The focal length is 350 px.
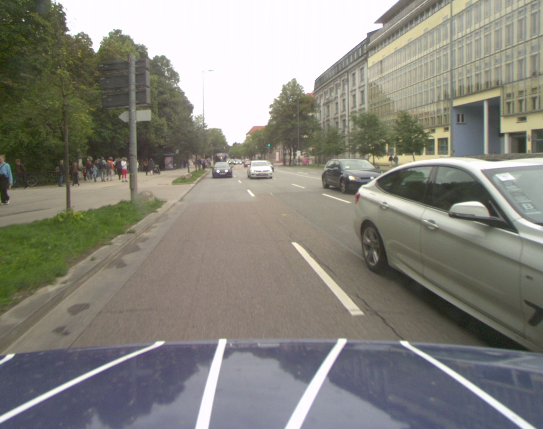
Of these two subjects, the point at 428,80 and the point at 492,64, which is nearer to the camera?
the point at 492,64

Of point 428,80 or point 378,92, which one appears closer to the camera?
point 428,80

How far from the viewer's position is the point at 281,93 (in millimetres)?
76895

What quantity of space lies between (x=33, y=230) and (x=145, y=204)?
4182 mm

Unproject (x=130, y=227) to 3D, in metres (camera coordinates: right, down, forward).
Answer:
(-3.31, 0.31, 7.95)

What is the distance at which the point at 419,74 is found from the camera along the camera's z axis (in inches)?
1822

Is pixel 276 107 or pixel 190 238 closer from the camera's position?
pixel 190 238

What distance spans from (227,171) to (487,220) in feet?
89.3

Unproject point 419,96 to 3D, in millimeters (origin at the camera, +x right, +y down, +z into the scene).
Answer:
(18533, -15320, 46728)

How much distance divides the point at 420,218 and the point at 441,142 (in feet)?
146

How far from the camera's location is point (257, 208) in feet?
38.7

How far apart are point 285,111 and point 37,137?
62621 millimetres

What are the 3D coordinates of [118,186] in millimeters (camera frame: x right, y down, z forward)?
(-9733, -1737, 21166)

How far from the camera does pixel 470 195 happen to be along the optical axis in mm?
4798

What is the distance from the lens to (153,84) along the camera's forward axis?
43.5m

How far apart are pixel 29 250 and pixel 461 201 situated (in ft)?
21.2

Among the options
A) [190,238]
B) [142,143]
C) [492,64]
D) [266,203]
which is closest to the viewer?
[190,238]

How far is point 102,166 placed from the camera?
79.5 ft

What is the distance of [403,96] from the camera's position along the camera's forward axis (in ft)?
165

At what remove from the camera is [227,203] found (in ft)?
43.3

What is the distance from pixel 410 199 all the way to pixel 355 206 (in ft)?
4.56

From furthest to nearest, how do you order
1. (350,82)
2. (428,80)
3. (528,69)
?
(350,82)
(428,80)
(528,69)

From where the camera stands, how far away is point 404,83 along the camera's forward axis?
4982 centimetres
